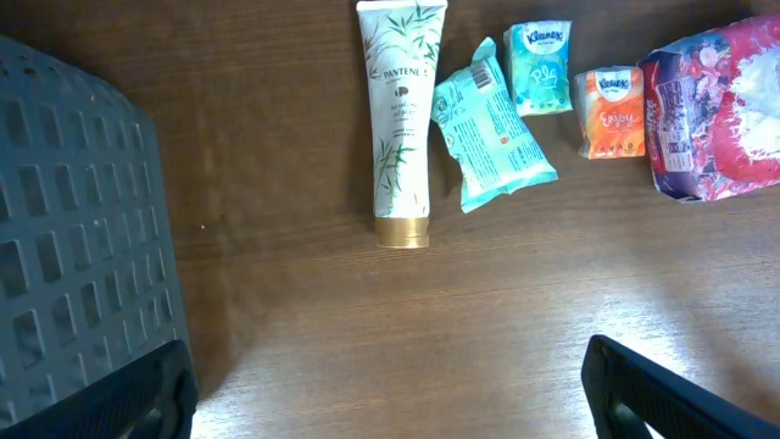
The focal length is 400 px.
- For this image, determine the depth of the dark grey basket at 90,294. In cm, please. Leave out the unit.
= 24.2
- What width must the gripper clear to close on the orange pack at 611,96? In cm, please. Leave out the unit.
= 5.5
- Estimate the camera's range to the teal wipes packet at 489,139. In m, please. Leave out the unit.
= 0.327
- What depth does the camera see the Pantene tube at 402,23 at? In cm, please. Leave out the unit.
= 32.8
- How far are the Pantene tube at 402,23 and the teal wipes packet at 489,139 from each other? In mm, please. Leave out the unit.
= 120
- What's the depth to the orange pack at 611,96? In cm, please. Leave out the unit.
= 33.3
